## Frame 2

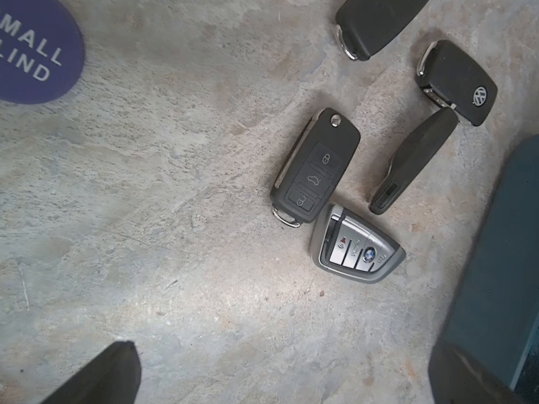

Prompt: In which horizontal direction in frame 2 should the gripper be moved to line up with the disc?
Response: Left.

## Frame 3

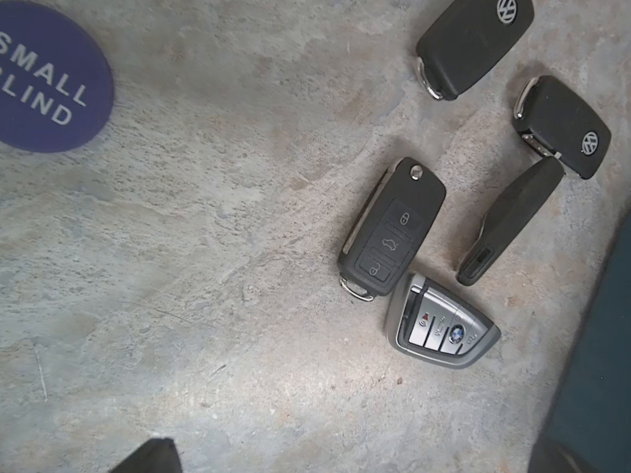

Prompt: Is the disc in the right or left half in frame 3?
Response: Left.

